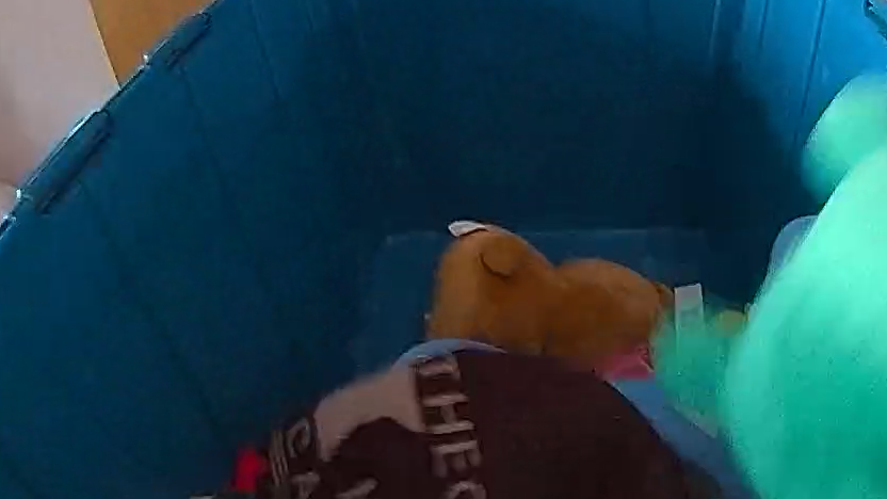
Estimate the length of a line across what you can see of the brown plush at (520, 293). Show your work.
Physical size: about 14.8 cm
Opposite edges: (437, 277), (659, 321)
Size in the image = sqrt((659 - 437)^2 + (321 - 277)^2) = 226 px
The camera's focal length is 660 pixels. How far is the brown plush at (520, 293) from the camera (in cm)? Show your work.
Distance = focal length * physical size / size in the image = 660 * 14.8 / 226 = 43.2 cm
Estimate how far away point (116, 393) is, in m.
0.236
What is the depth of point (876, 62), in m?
0.282
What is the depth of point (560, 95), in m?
0.533
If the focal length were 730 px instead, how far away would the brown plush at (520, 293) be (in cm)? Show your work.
Distance = focal length * physical size / size in the image = 730 * 14.8 / 226 = 47.8 cm
